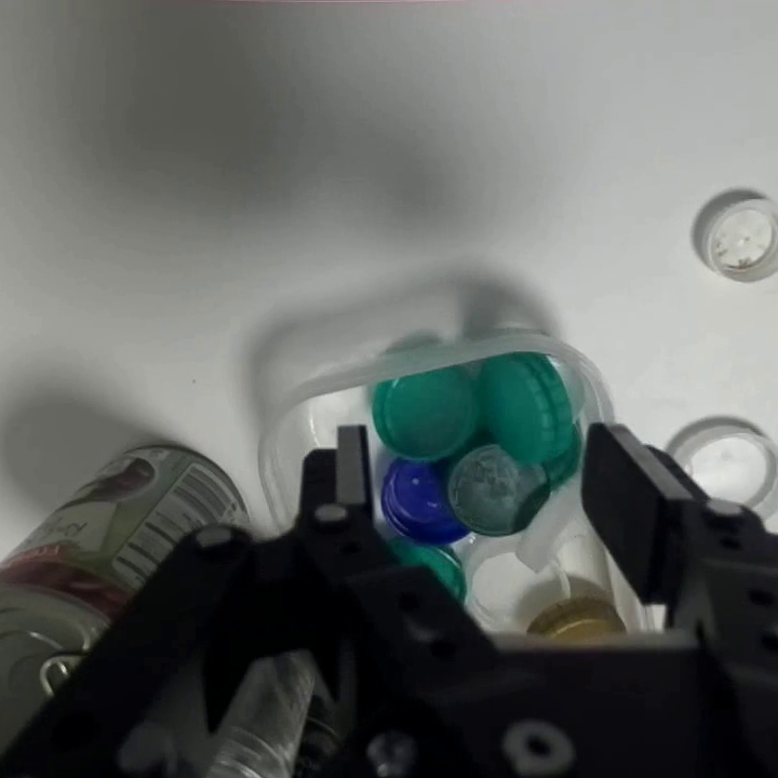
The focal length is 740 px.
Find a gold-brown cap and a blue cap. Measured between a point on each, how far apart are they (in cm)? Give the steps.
Gold-brown cap: pixel (575, 617), depth ≈ 28.4 cm
Blue cap: pixel (419, 500), depth ≈ 28.3 cm
Offset across the image ≈ 7.5 cm
Depth offset = 28.4 − 28.3 = 0.1 cm
Distance = √(offset across the image² + depth offset²) = √(7.5² + 0.1²) = 7.5 cm
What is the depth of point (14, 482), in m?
0.323
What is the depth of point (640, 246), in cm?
25.7
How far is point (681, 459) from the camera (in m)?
0.278
